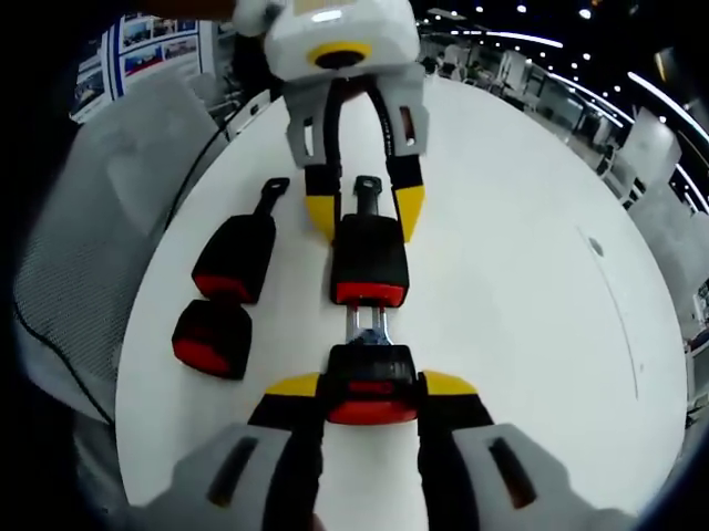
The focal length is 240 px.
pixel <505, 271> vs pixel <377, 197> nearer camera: pixel <505, 271>
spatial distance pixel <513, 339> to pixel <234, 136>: 74.5 cm
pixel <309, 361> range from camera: 14.0 cm
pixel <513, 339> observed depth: 15.7 cm
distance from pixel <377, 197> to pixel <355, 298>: 11.9 cm
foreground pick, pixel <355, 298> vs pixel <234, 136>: pixel <355, 298>
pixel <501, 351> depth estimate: 15.1 cm
